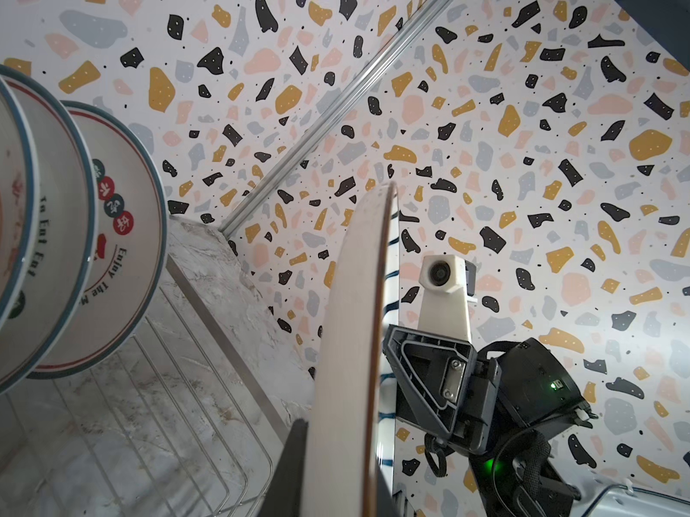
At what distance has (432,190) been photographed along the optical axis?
705mm

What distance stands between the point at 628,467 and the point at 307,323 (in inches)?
26.92

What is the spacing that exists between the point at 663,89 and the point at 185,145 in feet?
3.076

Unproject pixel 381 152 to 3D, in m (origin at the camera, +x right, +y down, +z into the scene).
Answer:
(0.087, -0.239, 0.730)

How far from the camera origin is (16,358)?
144mm

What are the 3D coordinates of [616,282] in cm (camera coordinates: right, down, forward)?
(53.6, 4.6, 61.4)

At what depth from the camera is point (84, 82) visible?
1.200 ft

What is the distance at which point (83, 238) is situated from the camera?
5.87 inches

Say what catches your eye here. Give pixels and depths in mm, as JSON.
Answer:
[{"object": "plate", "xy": [349, 335], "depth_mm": 67}]

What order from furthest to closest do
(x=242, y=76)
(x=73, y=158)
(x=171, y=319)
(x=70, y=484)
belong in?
(x=242, y=76) → (x=171, y=319) → (x=70, y=484) → (x=73, y=158)

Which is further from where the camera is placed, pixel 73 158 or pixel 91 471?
pixel 91 471

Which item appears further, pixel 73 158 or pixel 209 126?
pixel 209 126

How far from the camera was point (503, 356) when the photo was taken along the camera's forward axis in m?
0.286

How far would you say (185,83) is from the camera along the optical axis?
0.455 metres

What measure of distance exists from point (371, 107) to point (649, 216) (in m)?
0.606

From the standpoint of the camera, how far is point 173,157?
534mm

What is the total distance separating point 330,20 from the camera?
0.554m

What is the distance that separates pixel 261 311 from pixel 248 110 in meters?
0.391
